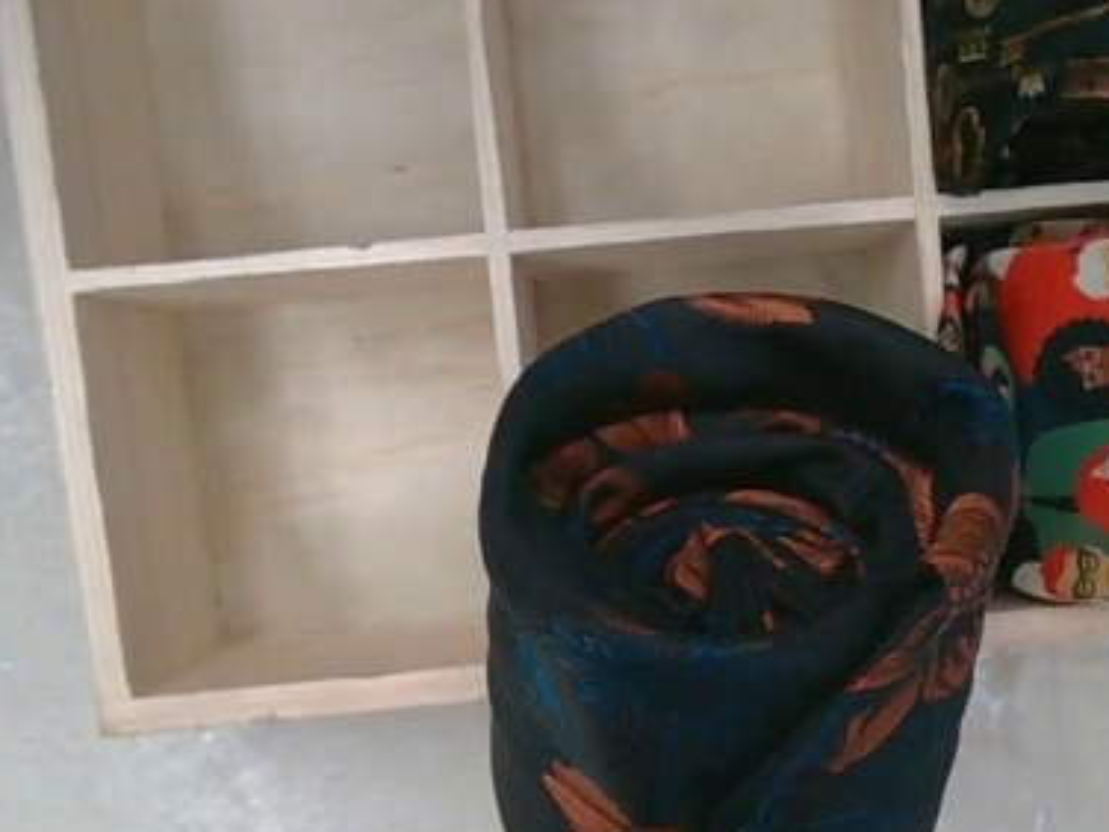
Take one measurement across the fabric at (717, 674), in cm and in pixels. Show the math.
True span ≈ 5.5 cm
Edge pixels: (490, 620), (958, 732)
Span in pixels = √((958 − 490)² + (732 − 620)²) = 481 px
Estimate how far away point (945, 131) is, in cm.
21.6
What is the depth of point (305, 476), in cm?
27.6
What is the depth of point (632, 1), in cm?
26.9
